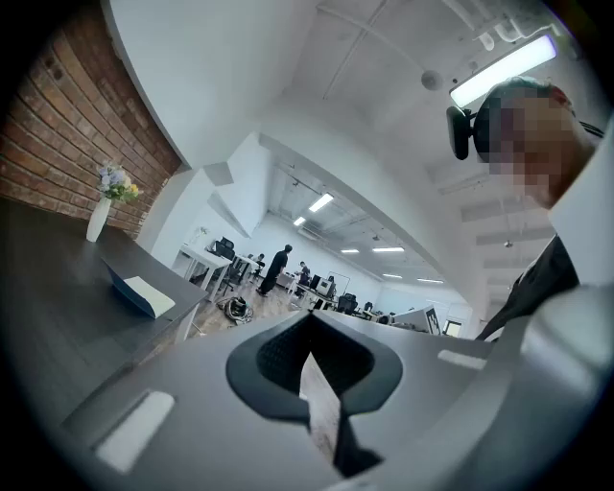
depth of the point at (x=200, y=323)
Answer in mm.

1353mm

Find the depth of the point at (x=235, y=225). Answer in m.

3.159m

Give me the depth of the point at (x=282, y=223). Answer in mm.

4644mm

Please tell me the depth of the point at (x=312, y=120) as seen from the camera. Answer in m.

1.316m

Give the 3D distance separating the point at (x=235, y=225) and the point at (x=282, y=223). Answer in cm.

172.6cm

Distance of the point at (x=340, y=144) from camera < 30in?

Nope

